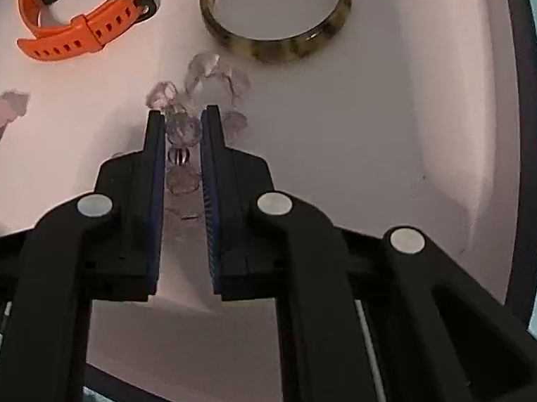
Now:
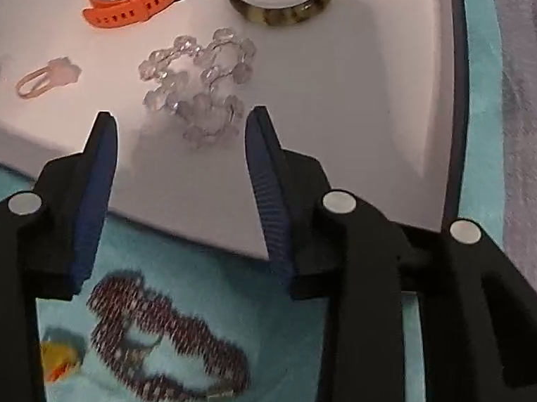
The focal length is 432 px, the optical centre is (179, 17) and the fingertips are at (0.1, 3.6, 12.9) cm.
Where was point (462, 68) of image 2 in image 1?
[534, 125]
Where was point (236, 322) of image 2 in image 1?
out of view
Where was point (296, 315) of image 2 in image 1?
out of view
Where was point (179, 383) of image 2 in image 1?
out of view
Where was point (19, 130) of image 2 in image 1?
out of view
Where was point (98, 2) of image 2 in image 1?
[37, 29]
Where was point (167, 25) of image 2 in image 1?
[126, 57]
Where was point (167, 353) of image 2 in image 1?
out of view
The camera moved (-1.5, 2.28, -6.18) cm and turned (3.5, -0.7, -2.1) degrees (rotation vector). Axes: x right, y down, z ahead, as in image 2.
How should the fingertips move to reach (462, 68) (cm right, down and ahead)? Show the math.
Match in image 1: (534, 125)
Lens distortion: too large to triangulate
Estimated depth ≈ 14.0 cm
Right of the camera ≈ 10.9 cm
Down from the camera ≈ 2.0 cm
From the fingertips = (right, down, depth) - fingertips = (10.9, 2.0, 14.0) - (0.1, 3.6, 12.9) = (10.8, -1.6, 1.1) cm
Between the fingers? no
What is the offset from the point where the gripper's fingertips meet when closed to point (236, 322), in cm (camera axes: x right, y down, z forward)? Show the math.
Match in image 1: out of view, so can't triangulate
Estimated depth ≈ 12.5 cm
Right of the camera ≈ 2.0 cm
Down from the camera ≈ 10.9 cm
From the fingertips = (right, down, depth) - fingertips = (2.0, 10.9, 12.5) - (0.1, 3.6, 12.9) = (1.9, 7.3, -0.4) cm
Between the fingers? no
